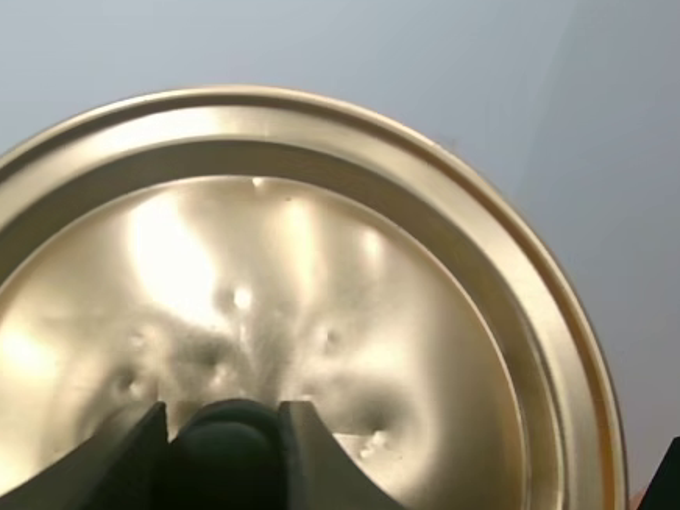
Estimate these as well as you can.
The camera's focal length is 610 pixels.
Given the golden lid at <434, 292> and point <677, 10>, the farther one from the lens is point <677, 10>.
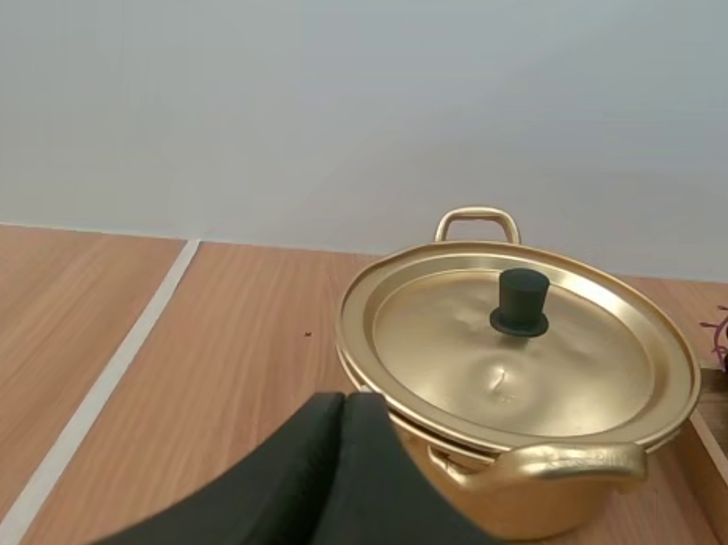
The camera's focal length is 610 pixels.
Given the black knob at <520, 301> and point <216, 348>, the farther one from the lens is point <216, 348>.
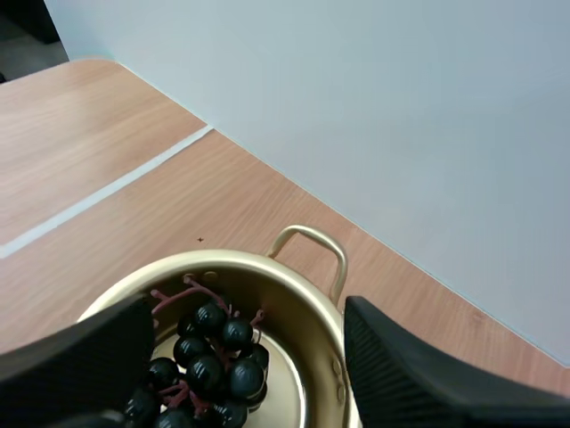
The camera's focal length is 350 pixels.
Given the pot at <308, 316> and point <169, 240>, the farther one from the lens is point <169, 240>.
